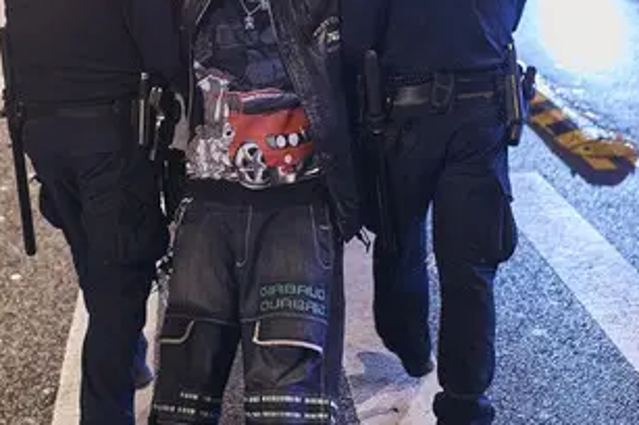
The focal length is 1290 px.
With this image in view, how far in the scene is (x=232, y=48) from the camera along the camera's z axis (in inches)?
151

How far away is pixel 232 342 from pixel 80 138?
80 centimetres

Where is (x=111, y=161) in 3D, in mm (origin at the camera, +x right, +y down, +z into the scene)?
(-655, -160, 4026)

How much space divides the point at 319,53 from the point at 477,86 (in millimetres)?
613

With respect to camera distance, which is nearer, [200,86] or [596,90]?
[200,86]

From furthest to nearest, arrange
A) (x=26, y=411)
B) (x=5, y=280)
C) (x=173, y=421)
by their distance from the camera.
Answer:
(x=5, y=280) → (x=26, y=411) → (x=173, y=421)

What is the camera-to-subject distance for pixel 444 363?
4.27m

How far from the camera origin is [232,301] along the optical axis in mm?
3830

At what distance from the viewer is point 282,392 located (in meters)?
3.65

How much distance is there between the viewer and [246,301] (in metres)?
3.79

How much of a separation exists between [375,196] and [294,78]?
67 cm

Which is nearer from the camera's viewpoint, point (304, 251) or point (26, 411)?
point (304, 251)

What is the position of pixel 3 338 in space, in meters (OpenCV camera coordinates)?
(-1.38, 0.55, 5.60)

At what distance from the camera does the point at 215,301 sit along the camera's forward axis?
379 centimetres

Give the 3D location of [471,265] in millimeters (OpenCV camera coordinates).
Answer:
(488, 170, 4177)

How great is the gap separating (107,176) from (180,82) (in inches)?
15.0

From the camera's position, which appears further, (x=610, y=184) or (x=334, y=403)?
(x=610, y=184)

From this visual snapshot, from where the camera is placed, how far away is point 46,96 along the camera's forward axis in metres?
4.06

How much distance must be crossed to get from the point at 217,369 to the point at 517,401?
146 cm

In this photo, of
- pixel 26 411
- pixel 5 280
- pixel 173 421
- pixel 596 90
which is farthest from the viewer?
pixel 596 90

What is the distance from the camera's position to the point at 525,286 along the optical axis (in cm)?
597

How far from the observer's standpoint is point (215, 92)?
12.7ft

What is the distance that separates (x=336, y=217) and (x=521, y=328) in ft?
5.92
